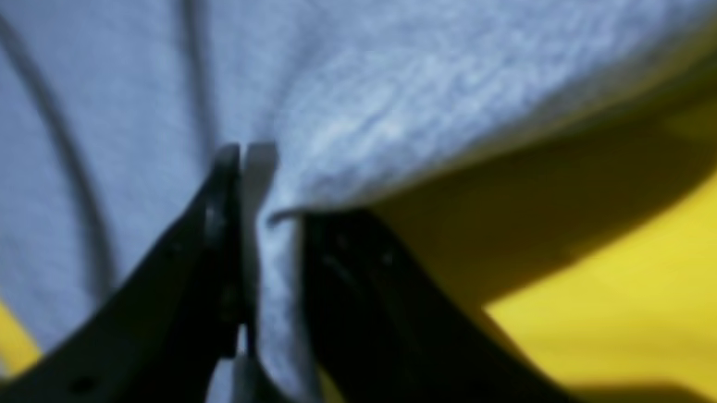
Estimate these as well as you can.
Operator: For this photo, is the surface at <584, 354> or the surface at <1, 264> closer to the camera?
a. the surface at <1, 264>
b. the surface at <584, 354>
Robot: b
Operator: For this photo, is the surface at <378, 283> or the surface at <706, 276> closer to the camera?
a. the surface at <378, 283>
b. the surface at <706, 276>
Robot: a
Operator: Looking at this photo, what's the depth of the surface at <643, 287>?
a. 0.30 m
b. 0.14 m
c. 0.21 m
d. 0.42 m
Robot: b
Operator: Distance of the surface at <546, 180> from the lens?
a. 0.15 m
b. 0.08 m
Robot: a
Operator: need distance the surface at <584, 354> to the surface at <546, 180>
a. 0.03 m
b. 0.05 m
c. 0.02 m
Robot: b
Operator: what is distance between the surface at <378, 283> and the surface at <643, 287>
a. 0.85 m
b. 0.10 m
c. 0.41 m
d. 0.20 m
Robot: b
